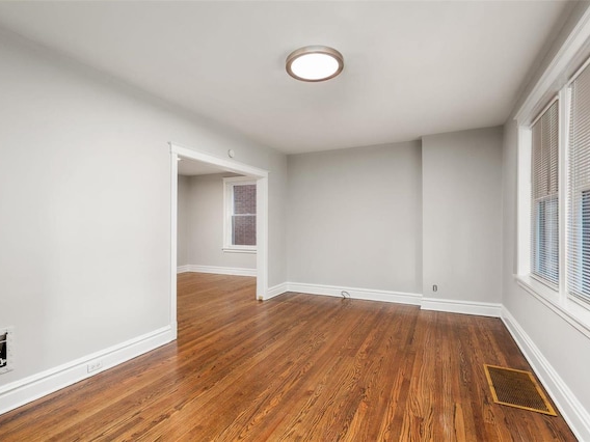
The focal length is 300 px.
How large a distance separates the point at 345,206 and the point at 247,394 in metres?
3.63

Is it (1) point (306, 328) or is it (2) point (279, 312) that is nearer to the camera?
(1) point (306, 328)

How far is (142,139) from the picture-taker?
10.0 feet

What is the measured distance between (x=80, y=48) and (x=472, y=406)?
3867mm

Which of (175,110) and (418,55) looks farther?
(175,110)

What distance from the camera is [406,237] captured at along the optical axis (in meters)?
4.84

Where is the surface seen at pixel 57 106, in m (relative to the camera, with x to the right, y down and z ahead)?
(-1.84, -0.89, 2.39)

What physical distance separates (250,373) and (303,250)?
3.21 m

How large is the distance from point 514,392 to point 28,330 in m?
3.57

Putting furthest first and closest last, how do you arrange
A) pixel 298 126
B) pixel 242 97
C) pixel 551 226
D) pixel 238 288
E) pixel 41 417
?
1. pixel 238 288
2. pixel 298 126
3. pixel 242 97
4. pixel 551 226
5. pixel 41 417

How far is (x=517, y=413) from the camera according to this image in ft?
6.52

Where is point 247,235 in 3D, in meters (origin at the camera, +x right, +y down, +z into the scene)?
(-1.18, 0.35, 7.67)

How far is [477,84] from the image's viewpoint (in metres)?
2.87

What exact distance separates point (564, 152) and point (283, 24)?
7.17 feet

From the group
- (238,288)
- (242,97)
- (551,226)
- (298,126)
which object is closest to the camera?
(551,226)

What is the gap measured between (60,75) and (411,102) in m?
3.22

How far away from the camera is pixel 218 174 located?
7812mm

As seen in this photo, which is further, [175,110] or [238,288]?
[238,288]

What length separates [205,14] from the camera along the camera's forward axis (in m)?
1.95

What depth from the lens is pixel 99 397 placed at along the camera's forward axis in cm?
225

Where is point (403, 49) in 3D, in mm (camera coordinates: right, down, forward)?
(829, -1310, 2297)

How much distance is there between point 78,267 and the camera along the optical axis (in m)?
2.51

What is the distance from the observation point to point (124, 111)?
2.88 m
